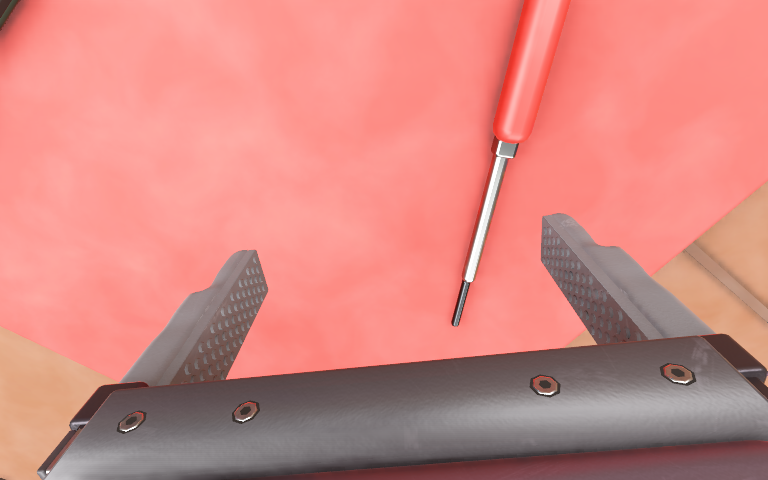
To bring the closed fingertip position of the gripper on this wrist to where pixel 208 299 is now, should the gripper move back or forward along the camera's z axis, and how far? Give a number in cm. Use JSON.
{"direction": "back", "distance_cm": 3.3}

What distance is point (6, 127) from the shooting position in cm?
21.2

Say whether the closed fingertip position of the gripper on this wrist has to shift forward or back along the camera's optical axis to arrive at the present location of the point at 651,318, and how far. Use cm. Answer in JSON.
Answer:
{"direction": "back", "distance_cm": 6.8}

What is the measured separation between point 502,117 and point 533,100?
0.015 meters

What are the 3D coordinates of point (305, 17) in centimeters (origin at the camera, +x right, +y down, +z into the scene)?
(-3.6, -10.2, 18.8)

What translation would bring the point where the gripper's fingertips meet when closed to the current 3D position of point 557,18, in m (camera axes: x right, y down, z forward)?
(0.067, -0.098, 0.008)

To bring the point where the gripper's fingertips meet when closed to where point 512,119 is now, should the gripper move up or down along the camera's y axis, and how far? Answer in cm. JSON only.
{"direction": "up", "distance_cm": 6.1}

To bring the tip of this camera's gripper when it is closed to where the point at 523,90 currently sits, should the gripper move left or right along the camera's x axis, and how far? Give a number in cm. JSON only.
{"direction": "right", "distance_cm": 5.7}

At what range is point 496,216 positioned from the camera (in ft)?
0.754

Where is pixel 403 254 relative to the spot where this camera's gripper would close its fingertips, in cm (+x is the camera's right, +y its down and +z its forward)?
(0.6, 0.3, 7.7)

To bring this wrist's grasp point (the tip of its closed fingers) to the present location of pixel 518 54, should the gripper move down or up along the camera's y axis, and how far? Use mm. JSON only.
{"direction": "up", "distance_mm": 87}

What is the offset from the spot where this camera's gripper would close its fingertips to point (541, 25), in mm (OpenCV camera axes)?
(60, -96, 8)

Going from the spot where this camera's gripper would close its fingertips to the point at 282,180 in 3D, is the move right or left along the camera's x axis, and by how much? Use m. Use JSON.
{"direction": "left", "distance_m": 0.061}

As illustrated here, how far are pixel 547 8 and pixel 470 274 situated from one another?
135 mm

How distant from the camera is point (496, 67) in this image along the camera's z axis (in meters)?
0.196

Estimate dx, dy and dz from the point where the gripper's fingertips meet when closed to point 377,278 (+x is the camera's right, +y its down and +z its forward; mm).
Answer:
(-10, 18, 85)

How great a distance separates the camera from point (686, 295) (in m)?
0.267

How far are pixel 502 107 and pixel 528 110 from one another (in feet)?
0.038

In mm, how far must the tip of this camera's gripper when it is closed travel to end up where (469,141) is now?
83

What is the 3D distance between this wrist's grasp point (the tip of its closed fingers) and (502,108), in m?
0.088
